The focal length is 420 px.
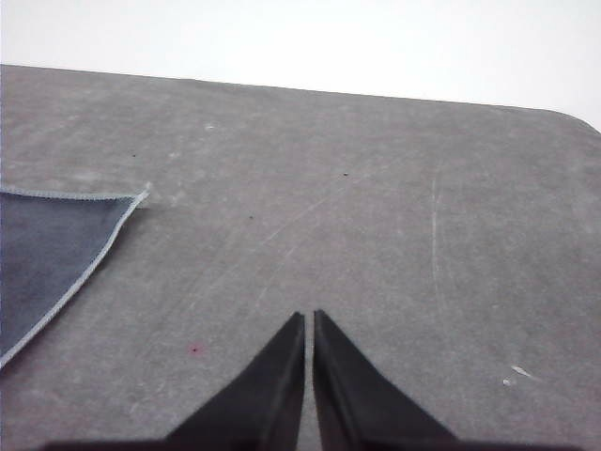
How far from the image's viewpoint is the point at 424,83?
0.674 metres

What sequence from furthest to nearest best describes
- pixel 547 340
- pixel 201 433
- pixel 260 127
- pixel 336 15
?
pixel 336 15, pixel 260 127, pixel 547 340, pixel 201 433

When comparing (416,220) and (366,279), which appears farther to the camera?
(416,220)

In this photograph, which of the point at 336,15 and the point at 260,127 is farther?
the point at 336,15

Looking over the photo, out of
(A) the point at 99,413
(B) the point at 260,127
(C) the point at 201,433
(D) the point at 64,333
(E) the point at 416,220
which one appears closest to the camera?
(C) the point at 201,433

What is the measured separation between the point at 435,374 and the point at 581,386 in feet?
0.281

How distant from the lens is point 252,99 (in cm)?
63.2

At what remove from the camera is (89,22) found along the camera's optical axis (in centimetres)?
65.2

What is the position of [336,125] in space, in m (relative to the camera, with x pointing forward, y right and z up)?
(0.567, 0.037, 0.132)

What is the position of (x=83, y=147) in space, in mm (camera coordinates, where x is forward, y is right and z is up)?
(460, -243, 82)

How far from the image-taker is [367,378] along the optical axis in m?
0.086

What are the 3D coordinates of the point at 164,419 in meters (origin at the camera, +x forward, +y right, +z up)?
(0.214, -0.072, -0.098)

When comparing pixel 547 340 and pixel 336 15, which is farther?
pixel 336 15

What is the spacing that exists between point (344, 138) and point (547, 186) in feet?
0.770

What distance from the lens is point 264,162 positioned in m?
0.462

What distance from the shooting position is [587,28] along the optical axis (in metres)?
0.614

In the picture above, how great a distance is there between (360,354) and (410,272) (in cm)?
23.4

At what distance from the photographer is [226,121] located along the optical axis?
0.553m

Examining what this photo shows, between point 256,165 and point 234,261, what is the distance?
0.536 ft

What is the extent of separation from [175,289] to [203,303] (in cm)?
2.4

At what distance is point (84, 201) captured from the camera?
369 millimetres

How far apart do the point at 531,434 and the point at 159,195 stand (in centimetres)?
33.2

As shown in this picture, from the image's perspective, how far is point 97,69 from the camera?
69.0 cm
